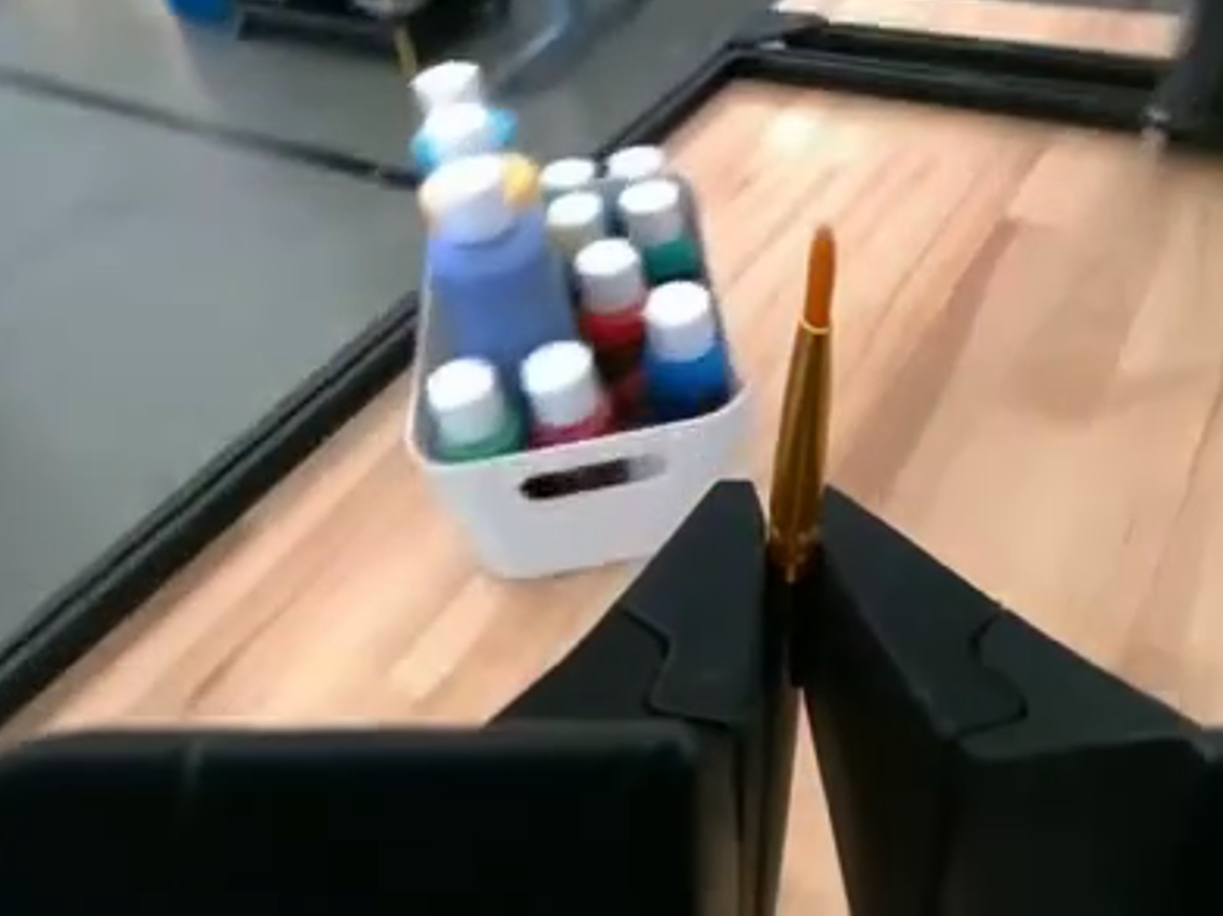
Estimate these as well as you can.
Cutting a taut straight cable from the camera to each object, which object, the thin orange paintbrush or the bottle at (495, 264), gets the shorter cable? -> the thin orange paintbrush
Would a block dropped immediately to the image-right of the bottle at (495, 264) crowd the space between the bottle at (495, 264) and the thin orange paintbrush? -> yes
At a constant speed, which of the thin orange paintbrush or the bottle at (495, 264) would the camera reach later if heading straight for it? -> the bottle
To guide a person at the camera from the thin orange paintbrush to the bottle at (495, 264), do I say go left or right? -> left
